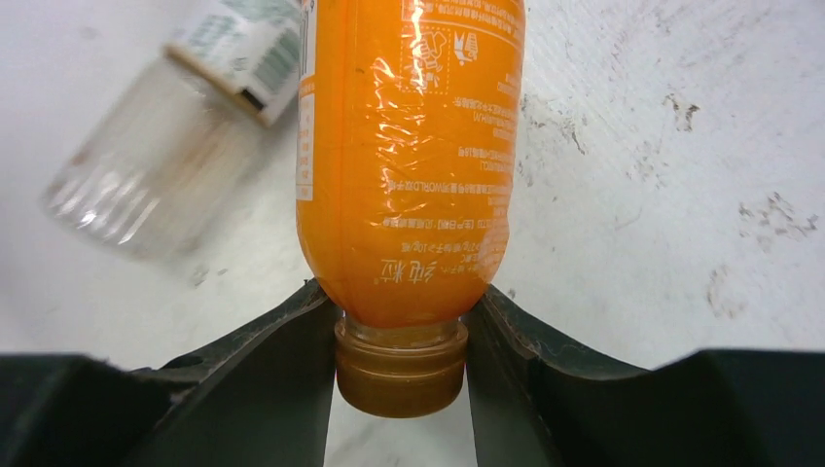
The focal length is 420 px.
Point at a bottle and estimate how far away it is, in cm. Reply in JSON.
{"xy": [411, 89], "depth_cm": 9.2}
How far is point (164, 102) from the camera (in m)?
0.173
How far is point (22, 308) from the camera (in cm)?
20.8
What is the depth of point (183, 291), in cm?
20.7
